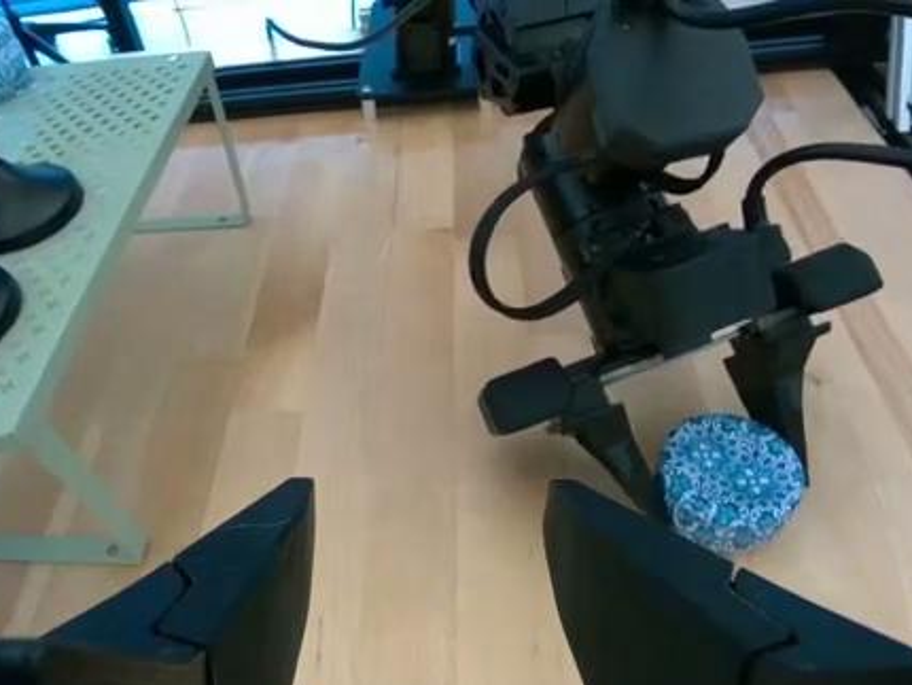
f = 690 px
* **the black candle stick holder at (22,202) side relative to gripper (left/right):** Left.
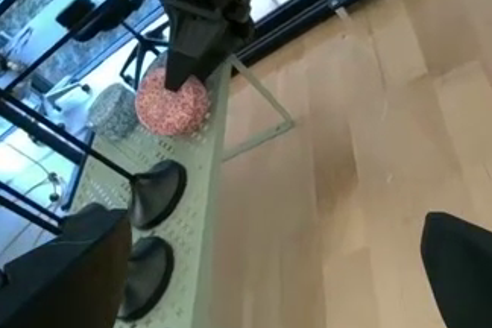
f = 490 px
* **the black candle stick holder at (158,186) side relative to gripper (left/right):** Left.
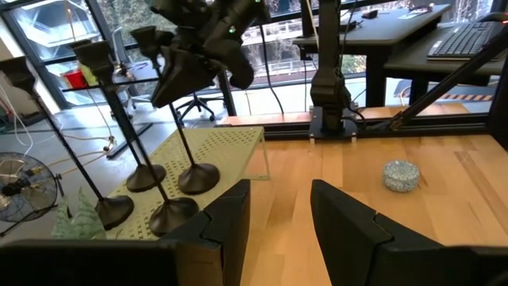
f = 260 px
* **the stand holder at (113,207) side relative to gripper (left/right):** Left.
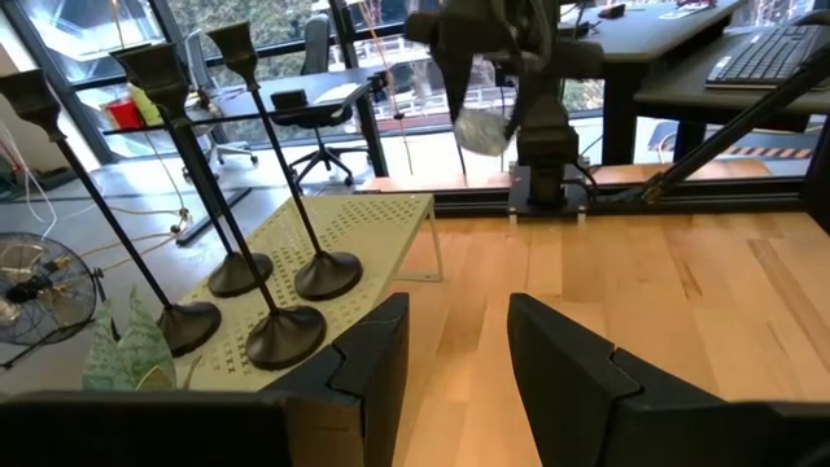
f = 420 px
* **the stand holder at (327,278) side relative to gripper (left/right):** Left.
